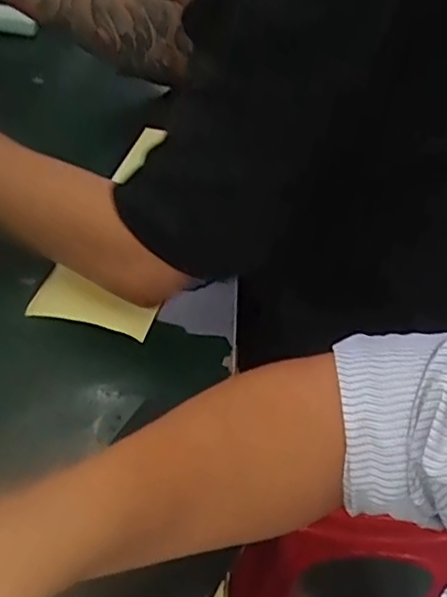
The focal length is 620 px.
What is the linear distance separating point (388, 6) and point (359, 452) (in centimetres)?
32.8

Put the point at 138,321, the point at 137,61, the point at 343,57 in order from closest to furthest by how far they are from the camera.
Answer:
1. the point at 138,321
2. the point at 343,57
3. the point at 137,61

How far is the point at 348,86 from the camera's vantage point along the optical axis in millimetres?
609

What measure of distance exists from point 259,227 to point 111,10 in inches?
12.72

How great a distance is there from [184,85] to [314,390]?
52.4 centimetres

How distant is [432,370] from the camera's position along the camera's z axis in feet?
1.040

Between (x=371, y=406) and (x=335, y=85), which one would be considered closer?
(x=371, y=406)

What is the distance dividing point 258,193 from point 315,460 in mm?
574

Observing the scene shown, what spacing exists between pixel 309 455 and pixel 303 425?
16 millimetres

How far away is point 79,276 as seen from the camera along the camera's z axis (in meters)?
0.499

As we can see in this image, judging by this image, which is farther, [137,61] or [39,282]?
[137,61]

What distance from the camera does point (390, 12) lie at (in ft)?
1.535

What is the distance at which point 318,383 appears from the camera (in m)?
0.344

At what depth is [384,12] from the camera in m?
0.469

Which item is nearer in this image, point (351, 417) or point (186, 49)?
point (351, 417)

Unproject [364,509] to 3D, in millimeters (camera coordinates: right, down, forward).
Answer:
(81, 120, 351)

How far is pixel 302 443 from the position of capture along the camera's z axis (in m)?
0.330

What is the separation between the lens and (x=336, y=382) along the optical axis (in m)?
0.344

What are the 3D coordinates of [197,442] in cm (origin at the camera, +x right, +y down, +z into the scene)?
(-1.3, 7.1, 30.9)

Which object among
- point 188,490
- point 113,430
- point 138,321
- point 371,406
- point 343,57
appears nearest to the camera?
point 188,490

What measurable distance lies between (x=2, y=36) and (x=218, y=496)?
808mm

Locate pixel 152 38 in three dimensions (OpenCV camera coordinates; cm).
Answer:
(-8.1, -29.7, 72.3)

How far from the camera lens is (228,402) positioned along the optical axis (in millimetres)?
326
